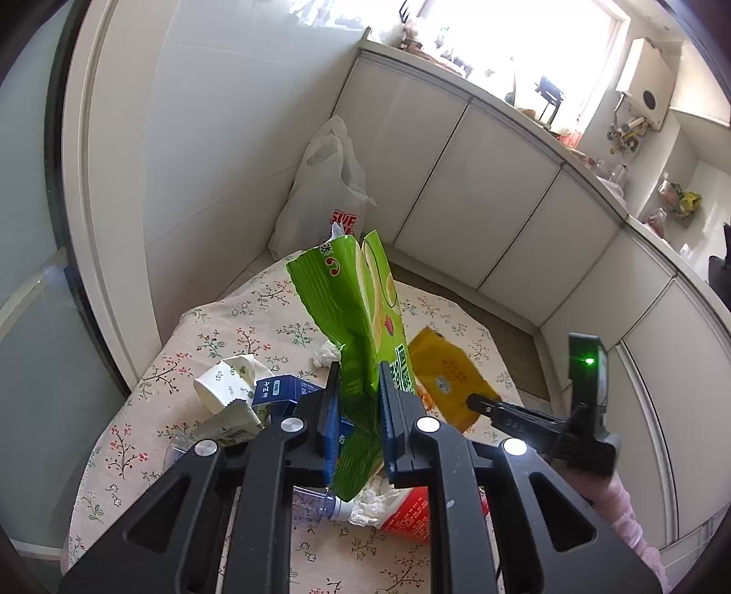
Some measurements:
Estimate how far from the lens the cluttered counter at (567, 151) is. Around 26.7 in.
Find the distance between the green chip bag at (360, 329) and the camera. Around 3.9 in.
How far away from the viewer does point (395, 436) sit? Around 2.8 in.
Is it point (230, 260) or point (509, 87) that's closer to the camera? Point (230, 260).
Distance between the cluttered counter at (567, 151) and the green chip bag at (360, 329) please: Around 42.3 in.
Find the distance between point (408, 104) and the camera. Around 29.5 in.
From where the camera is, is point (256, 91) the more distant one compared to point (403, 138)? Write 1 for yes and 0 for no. 0
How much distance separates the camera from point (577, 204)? Around 31.0 in.
